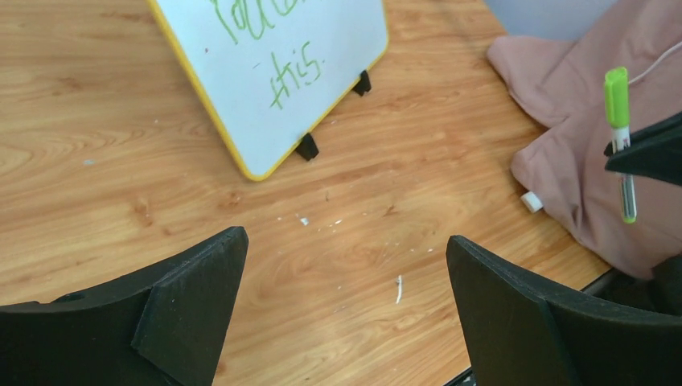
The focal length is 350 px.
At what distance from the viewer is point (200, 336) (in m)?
0.106

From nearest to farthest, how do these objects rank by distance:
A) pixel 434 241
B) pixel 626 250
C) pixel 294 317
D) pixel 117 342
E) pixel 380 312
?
pixel 117 342 → pixel 294 317 → pixel 380 312 → pixel 434 241 → pixel 626 250

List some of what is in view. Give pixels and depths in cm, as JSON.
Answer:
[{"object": "whiteboard", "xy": [341, 36], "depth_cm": 44.6}]

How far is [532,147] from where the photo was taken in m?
0.545

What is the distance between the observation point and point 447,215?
0.480m

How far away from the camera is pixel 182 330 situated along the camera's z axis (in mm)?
94

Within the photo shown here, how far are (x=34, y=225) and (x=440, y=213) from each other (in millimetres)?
446

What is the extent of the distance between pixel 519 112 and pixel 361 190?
392 millimetres

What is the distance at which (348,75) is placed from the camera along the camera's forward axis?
478 mm

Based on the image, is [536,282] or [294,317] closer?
[536,282]

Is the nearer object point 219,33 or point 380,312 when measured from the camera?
point 219,33

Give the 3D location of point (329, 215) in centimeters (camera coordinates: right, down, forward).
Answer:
(-2.1, 2.2, 42.0)

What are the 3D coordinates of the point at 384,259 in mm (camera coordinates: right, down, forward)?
(45, 75, 418)

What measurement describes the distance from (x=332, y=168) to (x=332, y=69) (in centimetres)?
12.7

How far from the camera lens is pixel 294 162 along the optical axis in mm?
436

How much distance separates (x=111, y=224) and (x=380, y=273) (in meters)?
0.285

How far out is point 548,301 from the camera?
77mm

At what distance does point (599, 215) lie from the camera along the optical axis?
1.659 ft
